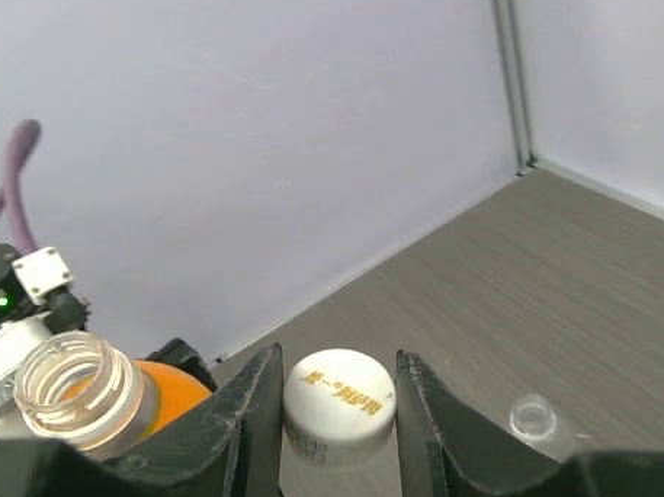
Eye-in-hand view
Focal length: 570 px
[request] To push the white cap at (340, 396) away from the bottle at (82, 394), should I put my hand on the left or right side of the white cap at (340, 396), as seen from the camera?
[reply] left
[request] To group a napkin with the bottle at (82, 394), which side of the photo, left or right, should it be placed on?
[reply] left
